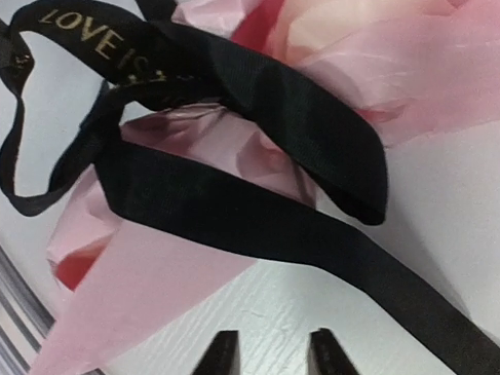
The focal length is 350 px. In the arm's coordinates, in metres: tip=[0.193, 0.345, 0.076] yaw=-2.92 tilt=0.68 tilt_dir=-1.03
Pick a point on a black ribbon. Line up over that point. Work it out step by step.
Black ribbon: pixel (162, 64)
Going straight down, the gripper lands at: (316, 295)
Error right in the image ≈ -0.046 m
Error up in the image ≈ 0.095 m
Image right, in the arm's axes = (cos(yaw), sin(yaw)) = (cos(-2.92), sin(-2.92)) = (-0.976, -0.220)
Image up, in the arm's axes = (-sin(yaw), cos(yaw)) = (0.220, -0.976)
Move = error right × image right + error up × image up = -0.046 × (-0.976, -0.220) + 0.095 × (0.220, -0.976) = (0.066, -0.083) m
Target = tip + move = (0.193, 0.345) + (0.066, -0.083) = (0.259, 0.262) m
Length of the move = √(0.066² + (-0.083)²) = 0.106 m
Lined up to begin with (within 0.02 m)? 0.106 ≥ 0.02, so no
